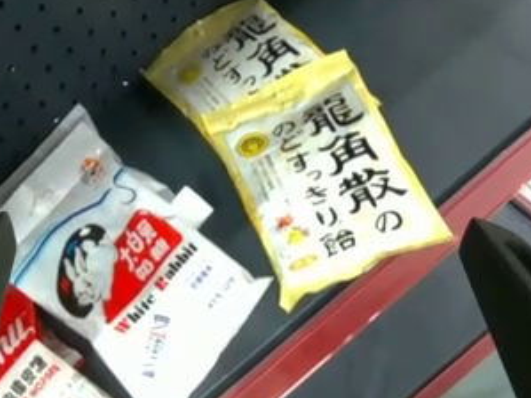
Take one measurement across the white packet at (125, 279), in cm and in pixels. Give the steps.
Real size ≈ 20.7 cm
Endpoints: (20, 189), (217, 357)
Size in pixels = √((217 - 20)² + (357 - 189)²) = 259 px
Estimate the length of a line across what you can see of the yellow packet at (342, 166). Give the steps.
Real size ≈ 12.3 cm
Endpoints: (248, 208), (396, 144)
Size in pixels = √((396 - 248)² + (208 - 144)²) = 161 px
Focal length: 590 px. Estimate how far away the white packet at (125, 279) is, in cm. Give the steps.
Depth = focal length · real size / size in pixels = 590 · 20.7 / 259 = 47.2 cm
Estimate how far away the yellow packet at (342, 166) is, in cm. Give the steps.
Depth = focal length · real size / size in pixels = 590 · 12.3 / 161 = 45.1 cm
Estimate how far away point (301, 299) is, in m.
0.44
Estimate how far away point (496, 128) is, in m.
0.46
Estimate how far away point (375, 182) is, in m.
0.44
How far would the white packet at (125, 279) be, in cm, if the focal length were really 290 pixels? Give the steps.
Depth = focal length · real size / size in pixels = 290 · 20.7 / 259 = 23.2 cm
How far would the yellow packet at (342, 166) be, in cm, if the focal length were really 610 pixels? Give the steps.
Depth = focal length · real size / size in pixels = 610 · 12.3 / 161 = 46.6 cm
